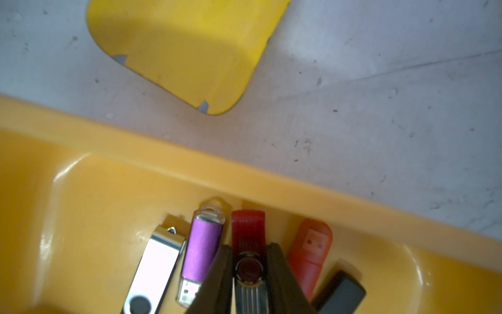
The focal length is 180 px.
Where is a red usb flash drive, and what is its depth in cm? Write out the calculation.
Pixel: (247, 228)
Opposite edges: (234, 262), (266, 261)
Apparent size = sqrt((266 - 234)^2 + (262 - 261)^2) = 32 px
Physical size ≈ 1.5 cm
Distance = focal length * physical size / apparent size = 180 * 1.5 / 32 = 8.4 cm
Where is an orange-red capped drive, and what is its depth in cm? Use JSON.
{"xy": [312, 247], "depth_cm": 9.5}
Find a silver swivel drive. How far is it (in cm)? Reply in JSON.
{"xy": [157, 266], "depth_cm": 9.8}
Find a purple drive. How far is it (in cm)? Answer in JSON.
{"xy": [203, 247], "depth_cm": 9.5}
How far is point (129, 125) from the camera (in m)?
0.101
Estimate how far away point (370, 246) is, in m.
0.103
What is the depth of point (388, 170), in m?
0.101
